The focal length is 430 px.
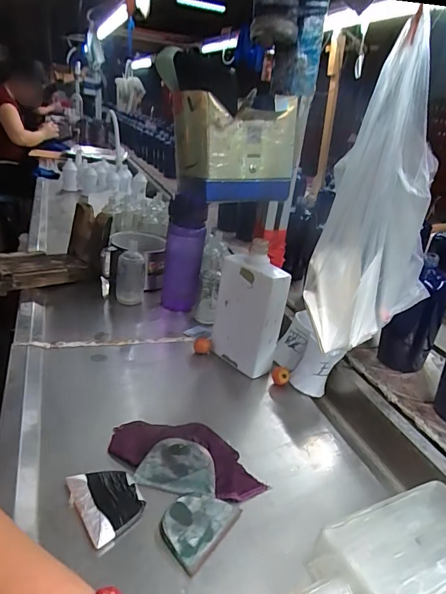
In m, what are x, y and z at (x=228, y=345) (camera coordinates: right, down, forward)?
(0.009, 0.080, 0.704)

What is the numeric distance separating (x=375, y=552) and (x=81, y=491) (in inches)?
11.07

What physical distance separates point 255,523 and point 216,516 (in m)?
0.045

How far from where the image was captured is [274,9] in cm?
56.8

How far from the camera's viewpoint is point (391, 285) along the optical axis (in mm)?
528

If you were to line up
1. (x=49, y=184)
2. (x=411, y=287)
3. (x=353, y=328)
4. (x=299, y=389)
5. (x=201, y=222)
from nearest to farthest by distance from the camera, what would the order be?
(x=353, y=328), (x=411, y=287), (x=299, y=389), (x=201, y=222), (x=49, y=184)

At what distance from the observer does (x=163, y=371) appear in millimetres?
675

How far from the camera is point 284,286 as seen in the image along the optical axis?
0.625m

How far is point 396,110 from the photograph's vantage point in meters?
0.421

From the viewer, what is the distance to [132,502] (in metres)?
0.426

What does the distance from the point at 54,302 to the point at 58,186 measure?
1.101m

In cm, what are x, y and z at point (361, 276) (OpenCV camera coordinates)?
(14.8, -2.2, 45.5)

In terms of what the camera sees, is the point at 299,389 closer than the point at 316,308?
No

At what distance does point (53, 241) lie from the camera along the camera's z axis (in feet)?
4.103

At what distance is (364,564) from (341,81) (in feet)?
6.766

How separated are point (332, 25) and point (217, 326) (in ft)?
6.052

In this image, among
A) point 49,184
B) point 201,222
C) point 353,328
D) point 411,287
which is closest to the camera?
point 353,328

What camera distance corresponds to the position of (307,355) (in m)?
0.668

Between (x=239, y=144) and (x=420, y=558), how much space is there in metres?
0.500

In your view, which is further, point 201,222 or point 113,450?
point 201,222

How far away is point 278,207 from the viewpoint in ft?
2.136

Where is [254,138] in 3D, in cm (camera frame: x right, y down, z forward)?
(4.3, -21.5, 58.0)

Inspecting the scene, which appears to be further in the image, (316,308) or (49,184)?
(49,184)
